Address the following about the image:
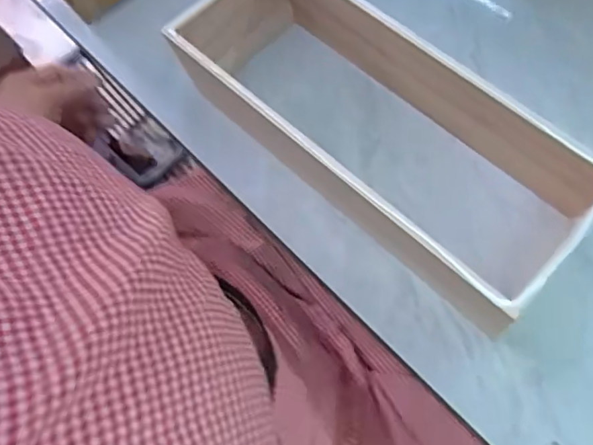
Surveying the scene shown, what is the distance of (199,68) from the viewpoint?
42.5 centimetres

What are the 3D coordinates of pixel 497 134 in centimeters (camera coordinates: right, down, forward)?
(15.8, -6.9, 39.6)

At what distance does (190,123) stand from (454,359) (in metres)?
0.308

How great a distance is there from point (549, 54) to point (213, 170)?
1.076 feet

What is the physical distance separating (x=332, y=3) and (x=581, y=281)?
29.8 cm

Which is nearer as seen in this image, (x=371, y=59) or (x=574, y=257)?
(x=574, y=257)

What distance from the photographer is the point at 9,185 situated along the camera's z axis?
0.763 ft

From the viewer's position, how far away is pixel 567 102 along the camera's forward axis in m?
0.457

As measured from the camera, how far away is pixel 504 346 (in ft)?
1.250

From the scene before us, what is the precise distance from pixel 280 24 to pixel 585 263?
33.9 centimetres

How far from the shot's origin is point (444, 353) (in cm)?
39.4

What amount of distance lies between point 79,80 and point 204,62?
193 mm

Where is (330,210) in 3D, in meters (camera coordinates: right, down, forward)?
(0.030, -0.010, 0.448)

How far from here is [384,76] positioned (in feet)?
1.538

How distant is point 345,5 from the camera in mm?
420

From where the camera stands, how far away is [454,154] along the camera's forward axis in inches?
17.31

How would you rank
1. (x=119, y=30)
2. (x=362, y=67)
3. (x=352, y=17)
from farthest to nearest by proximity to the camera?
(x=119, y=30), (x=362, y=67), (x=352, y=17)

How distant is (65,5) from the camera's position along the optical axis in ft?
1.836

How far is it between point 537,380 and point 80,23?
540 mm

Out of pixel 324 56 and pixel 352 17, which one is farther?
pixel 324 56

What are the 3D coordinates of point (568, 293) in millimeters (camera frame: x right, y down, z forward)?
(201, 53, 370)

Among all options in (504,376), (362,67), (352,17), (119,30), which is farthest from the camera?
(119,30)
